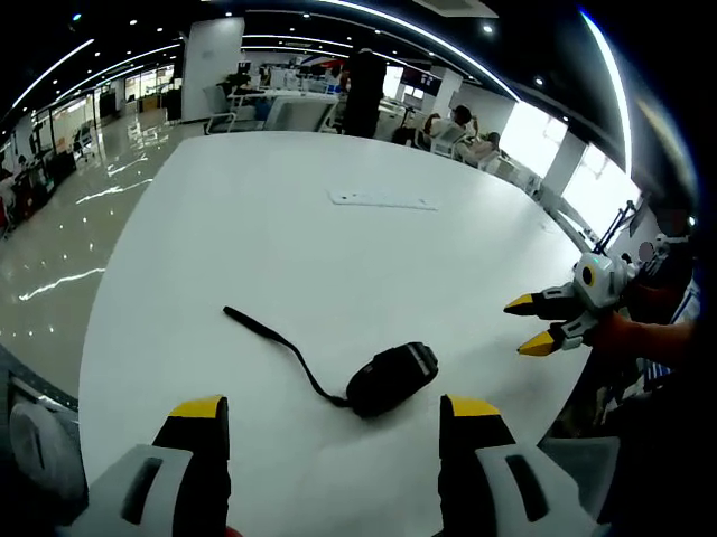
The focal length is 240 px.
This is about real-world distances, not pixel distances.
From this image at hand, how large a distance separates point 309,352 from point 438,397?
170 millimetres

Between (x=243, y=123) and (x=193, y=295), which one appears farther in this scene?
(x=243, y=123)

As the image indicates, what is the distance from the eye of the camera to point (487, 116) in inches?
150.34

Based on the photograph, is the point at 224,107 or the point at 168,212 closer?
the point at 168,212

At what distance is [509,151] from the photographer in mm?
3894

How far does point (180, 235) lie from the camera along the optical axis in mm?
336

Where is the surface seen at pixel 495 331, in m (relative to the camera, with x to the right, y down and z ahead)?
(0.267, 0.083, 0.344)

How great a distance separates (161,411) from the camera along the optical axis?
17.3 centimetres

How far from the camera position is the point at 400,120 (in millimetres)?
2988

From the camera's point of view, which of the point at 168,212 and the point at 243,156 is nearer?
the point at 168,212

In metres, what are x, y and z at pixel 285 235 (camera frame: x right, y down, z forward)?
(-0.096, -0.082, 0.384)

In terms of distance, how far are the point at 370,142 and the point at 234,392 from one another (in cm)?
103.5

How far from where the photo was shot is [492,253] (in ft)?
1.682

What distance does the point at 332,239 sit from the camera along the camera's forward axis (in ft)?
1.311

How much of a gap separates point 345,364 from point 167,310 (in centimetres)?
24.2

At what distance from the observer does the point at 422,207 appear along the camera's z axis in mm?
563

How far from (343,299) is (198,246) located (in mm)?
246

